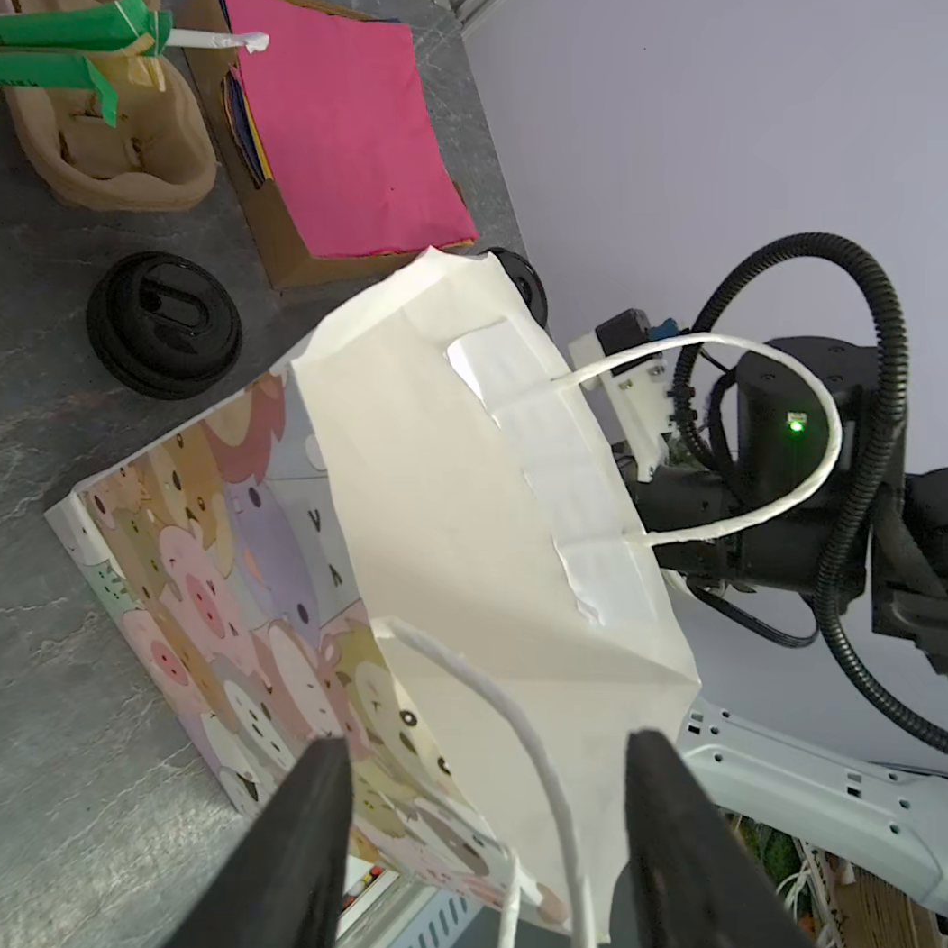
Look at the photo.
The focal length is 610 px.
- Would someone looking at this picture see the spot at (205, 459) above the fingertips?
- Yes.
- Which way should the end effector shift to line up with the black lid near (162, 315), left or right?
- For the black lid near (162, 315), it's left.
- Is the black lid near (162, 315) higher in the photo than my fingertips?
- Yes.
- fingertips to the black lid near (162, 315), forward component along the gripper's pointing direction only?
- Looks like 30.7 centimetres.
